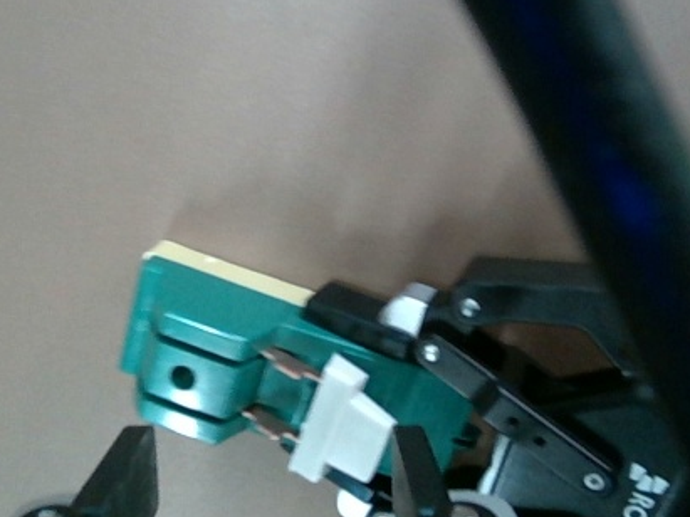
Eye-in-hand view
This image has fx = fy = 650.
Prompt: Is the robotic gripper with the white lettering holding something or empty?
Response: Holding something

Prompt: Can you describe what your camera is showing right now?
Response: A black robotic gripper is beside a green object with a cream edge and a white plastic piece, over a plain brownish-beige surface.

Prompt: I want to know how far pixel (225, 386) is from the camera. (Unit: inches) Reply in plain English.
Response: Looks like 7.8 inches.

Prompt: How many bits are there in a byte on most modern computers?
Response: Eight

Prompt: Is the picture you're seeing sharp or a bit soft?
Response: A bit soft and grainy

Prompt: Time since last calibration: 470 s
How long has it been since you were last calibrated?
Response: 470 seconds

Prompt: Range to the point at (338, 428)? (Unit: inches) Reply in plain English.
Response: Approximately 7.8 inches.

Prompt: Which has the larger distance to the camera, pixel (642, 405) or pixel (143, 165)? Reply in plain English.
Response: Pixel (143, 165) is farther.

